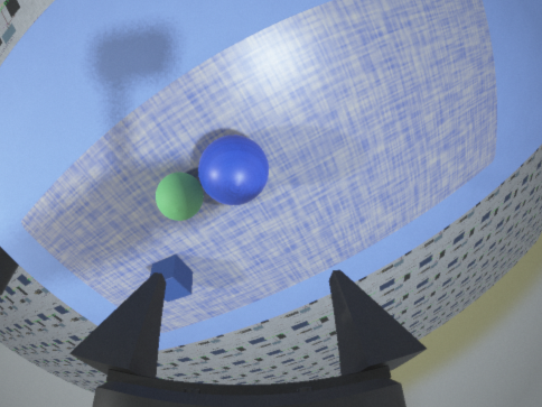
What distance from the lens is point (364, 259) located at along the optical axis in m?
0.351

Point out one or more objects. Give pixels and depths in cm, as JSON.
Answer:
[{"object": "ball", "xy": [179, 196], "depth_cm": 18.8}, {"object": "block", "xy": [175, 277], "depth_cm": 24.6}]

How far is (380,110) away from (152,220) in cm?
26.0

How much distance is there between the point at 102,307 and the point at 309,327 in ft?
6.304

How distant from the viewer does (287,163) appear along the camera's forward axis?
236mm

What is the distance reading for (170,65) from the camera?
0.165 metres

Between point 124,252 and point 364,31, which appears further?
point 124,252

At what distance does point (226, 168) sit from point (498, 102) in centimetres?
41.0

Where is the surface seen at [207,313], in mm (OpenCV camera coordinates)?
(-94, 171, 351)

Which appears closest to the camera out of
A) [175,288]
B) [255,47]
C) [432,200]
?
[255,47]

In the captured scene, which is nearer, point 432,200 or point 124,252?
point 124,252

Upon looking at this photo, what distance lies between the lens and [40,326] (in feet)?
4.677

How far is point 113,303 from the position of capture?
307mm

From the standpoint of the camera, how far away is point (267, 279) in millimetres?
327

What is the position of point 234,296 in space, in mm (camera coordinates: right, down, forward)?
(-50, 133, 337)

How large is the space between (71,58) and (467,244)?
2722mm

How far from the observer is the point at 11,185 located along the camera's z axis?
0.174 meters

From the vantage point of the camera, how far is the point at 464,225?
1.643 metres
